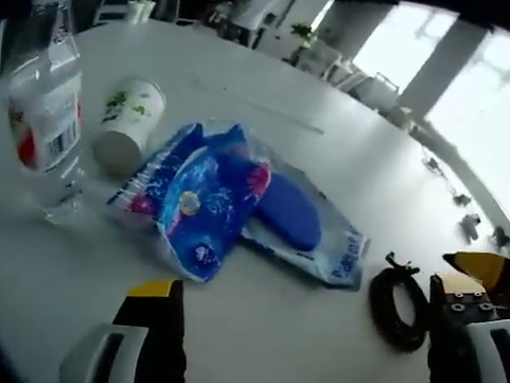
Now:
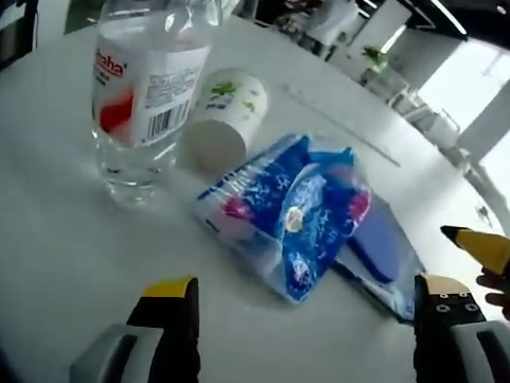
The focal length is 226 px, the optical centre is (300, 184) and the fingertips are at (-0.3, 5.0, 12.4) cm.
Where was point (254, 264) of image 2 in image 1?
[157, 252]
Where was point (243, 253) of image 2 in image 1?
[148, 244]
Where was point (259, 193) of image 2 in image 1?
[158, 186]
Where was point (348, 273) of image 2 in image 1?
[258, 246]
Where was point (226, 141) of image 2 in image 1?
[122, 146]
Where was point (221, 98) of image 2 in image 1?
[113, 109]
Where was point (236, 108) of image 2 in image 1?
[127, 115]
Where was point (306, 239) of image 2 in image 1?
[205, 220]
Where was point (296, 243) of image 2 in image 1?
[193, 226]
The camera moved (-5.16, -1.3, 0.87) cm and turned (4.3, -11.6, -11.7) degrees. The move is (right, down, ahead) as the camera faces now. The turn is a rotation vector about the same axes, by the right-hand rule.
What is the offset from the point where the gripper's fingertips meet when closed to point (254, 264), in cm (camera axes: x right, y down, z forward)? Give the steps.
In image 1: (157, 252)
Lens distortion: too large to triangulate
Estimated depth ≈ 13.3 cm
Right of the camera ≈ -2.9 cm
Down from the camera ≈ 5.0 cm
Offset = (right, down, depth) - fingertips = (-2.9, 5.0, 13.3) - (-0.3, 5.0, 12.4) = (-2.6, 0.0, 0.9) cm
Between the fingers? maybe
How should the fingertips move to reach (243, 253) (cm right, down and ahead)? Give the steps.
In image 1: (148, 244)
Lens distortion: too large to triangulate
Estimated depth ≈ 14.1 cm
Right of the camera ≈ -3.8 cm
Down from the camera ≈ 4.5 cm
Offset = (right, down, depth) - fingertips = (-3.8, 4.5, 14.1) - (-0.3, 5.0, 12.4) = (-3.5, -0.5, 1.7) cm
Between the fingers? no
